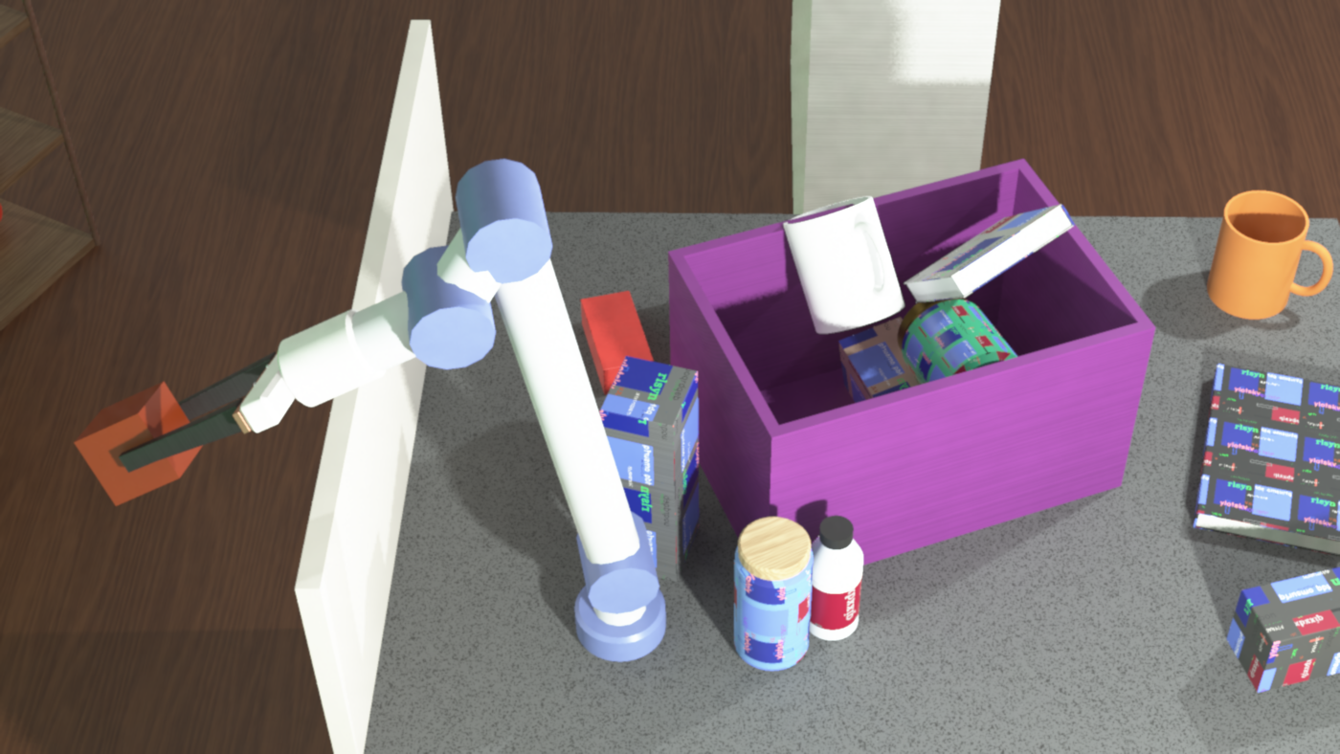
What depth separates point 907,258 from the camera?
2.04m

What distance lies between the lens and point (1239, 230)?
2.19m

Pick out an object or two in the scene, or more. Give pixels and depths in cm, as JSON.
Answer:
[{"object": "book", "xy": [989, 254], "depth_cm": 180.5}]

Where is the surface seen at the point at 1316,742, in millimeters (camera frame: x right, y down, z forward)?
(574, 325, 1789)

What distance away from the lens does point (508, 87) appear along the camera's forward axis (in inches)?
148.24

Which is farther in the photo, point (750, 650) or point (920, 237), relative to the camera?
point (920, 237)

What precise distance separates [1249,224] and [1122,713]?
0.63 metres

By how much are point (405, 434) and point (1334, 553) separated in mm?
912

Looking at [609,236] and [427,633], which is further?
[609,236]

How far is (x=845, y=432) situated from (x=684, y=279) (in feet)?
0.75

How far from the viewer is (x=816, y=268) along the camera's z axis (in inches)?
75.53

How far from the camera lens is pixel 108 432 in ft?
5.15

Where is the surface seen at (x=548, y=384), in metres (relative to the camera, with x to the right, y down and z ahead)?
(-0.097, 0.006, 1.610)

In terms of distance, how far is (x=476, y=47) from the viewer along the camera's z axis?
3.85 metres

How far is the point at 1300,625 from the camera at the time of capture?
1788 millimetres

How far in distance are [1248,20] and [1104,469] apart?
7.105 feet

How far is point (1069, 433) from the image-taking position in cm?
191.3
